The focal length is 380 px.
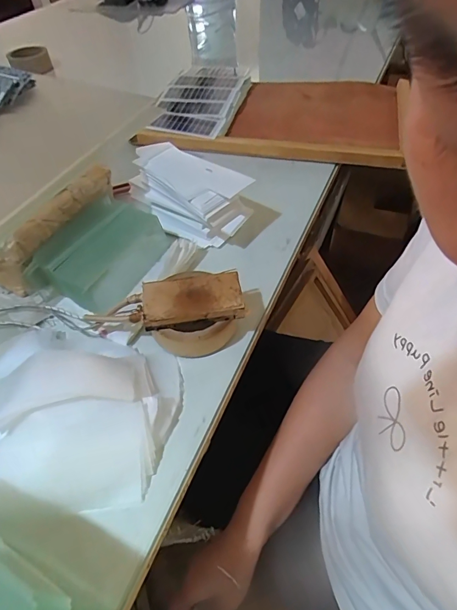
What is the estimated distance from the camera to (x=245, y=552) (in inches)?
16.26

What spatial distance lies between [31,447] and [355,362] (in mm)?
350

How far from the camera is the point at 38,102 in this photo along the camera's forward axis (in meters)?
0.56

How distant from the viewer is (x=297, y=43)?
1.22m

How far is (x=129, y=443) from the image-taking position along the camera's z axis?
1.047ft

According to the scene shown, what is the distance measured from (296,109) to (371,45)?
0.94 m

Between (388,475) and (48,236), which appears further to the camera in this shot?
(48,236)

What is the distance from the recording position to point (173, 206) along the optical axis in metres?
0.50

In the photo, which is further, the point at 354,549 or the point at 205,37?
the point at 205,37

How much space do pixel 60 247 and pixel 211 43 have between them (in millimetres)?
1561

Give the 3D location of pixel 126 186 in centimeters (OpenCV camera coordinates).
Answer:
(-15.6, -18.2, 58.1)

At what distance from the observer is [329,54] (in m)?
1.30

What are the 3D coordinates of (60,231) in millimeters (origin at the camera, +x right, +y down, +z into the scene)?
(-199, -88, 451)

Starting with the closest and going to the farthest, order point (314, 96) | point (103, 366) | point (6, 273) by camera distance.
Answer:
point (103, 366) < point (6, 273) < point (314, 96)

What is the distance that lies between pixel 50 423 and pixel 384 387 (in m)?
0.28

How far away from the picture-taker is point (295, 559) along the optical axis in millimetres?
542

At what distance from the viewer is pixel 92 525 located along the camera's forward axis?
0.972ft

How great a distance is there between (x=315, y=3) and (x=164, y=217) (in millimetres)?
1087

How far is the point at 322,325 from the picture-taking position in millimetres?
1071

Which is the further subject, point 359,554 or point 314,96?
point 314,96

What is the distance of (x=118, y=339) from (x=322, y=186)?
0.36 metres

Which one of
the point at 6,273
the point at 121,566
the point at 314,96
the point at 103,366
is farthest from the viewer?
the point at 314,96

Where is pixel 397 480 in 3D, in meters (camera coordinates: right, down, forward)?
(0.121, 0.125, 0.271)
